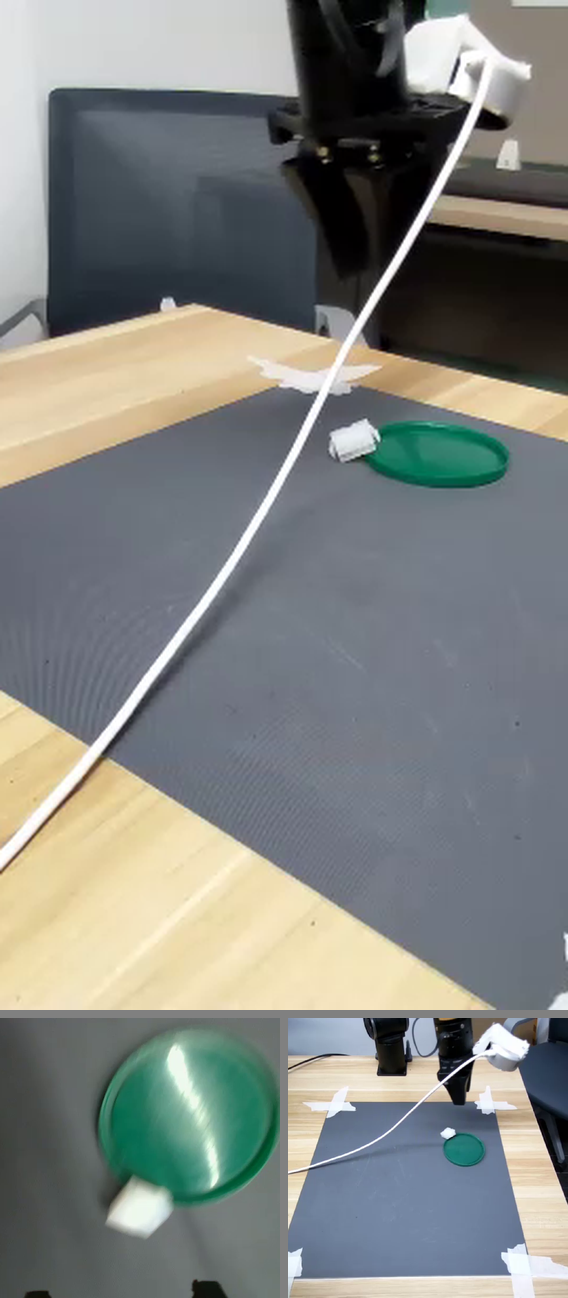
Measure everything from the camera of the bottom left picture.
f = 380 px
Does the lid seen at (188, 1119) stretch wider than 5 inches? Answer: no
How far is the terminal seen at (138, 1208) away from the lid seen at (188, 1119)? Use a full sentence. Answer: In the real scene, the terminal seen at (138, 1208) and the lid seen at (188, 1119) are separated by 1.9 inches, point to point.
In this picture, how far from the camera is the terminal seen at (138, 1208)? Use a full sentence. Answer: From the lens, the terminal seen at (138, 1208) is about 7.3 inches away.
